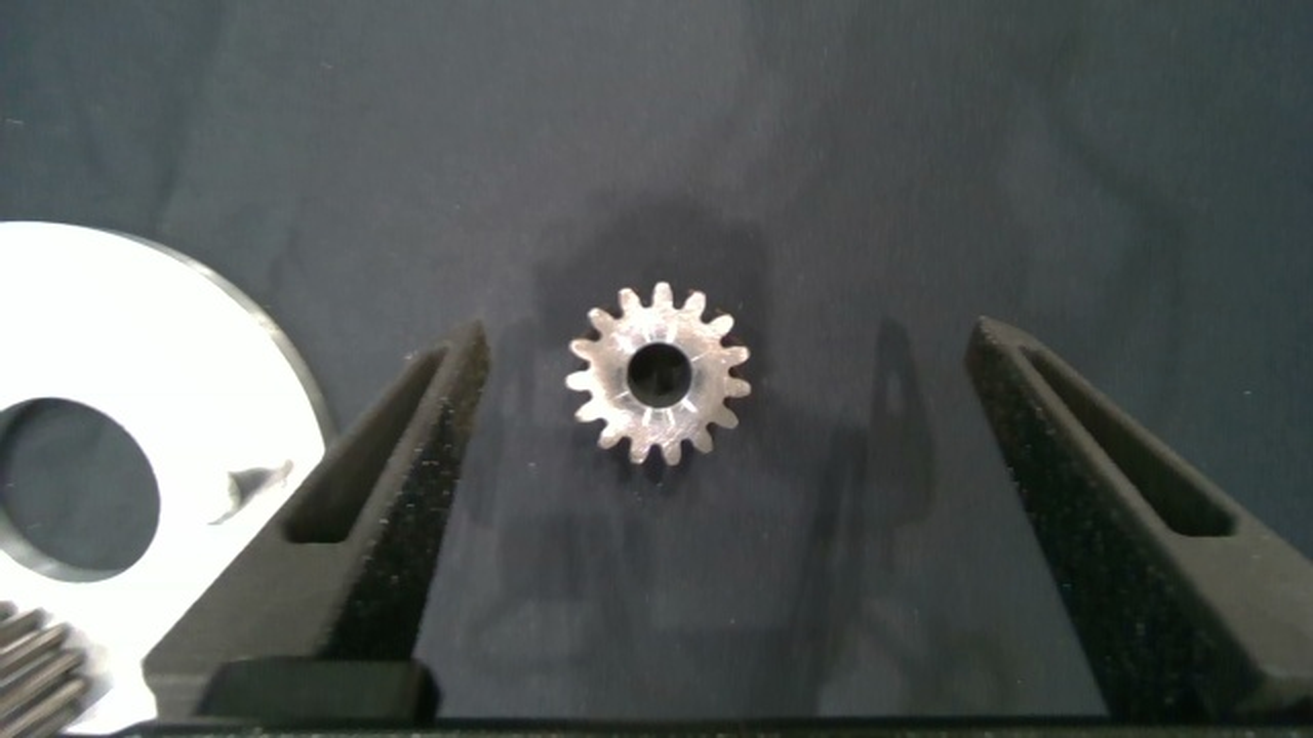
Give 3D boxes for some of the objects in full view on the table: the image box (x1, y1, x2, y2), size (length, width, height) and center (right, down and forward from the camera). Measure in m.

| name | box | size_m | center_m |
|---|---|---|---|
| silver metal gear | [566, 283, 751, 465] | [0.042, 0.041, 0.017] | [0.001, 0.001, 0.168] |

